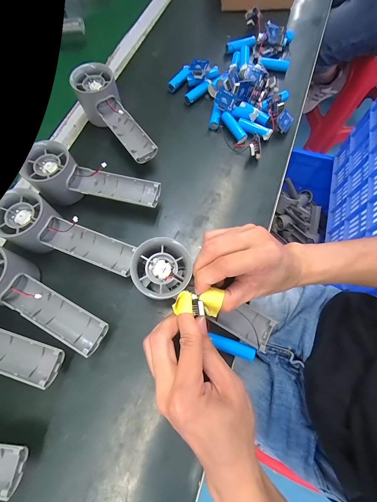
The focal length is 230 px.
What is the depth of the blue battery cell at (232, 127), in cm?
32.5
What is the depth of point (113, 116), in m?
0.279
